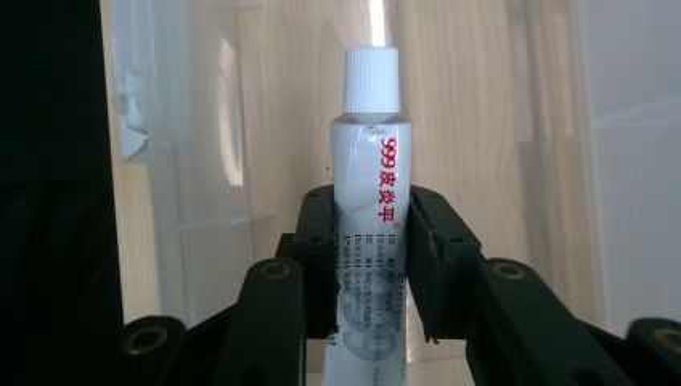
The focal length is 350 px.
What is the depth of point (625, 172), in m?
0.214
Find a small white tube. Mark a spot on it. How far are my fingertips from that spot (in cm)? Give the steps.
Where the fingertips would meet: at (367, 213), depth: about 11.2 cm
Small white tube: at (370, 131), depth: about 8.6 cm
Forward = object depth - fingertip depth = 8.6 - 11.2 = -2.6 cm
Right of the fingertips: about -0.1 cm
Down from the fingertips: about -2.2 cm
Straight-line distance = sqrt(forward^2 + right^2 + down^2) = sqrt((-2.6)^2 + (-0.1)^2 + (-2.2)^2) = 3.4 cm
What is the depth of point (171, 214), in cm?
19.6
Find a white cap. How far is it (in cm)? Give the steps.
Location: (371, 63)
Edge pixels: (371, 47), (371, 111)
Apparent span = 111 - 47 = 64 px
Real span: about 1.6 cm
Distance = focal length * real span / apparent span = 350 * 1.6 / 64 = 8.8 cm
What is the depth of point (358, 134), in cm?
8.6
